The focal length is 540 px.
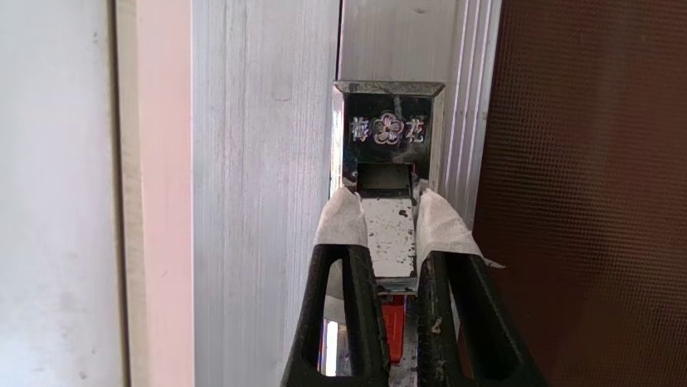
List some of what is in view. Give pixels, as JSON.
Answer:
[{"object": "door", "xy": [684, 222]}, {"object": "chrome pull handle", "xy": [387, 179]}]

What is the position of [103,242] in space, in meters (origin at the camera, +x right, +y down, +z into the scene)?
(-0.107, 0.022, 0.237)

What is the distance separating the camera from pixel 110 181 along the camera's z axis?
0.231 metres

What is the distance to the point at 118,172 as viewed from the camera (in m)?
0.230

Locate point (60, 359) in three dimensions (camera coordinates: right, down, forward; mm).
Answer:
(-134, 79, 249)

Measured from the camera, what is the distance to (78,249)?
0.237 m

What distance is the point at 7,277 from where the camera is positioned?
241 millimetres

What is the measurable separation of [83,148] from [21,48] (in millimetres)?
45

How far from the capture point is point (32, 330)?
9.69 inches

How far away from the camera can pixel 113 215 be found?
0.234 metres

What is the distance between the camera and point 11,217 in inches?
9.24

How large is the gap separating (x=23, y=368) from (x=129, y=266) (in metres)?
0.078

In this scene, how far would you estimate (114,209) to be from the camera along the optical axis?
0.233 m
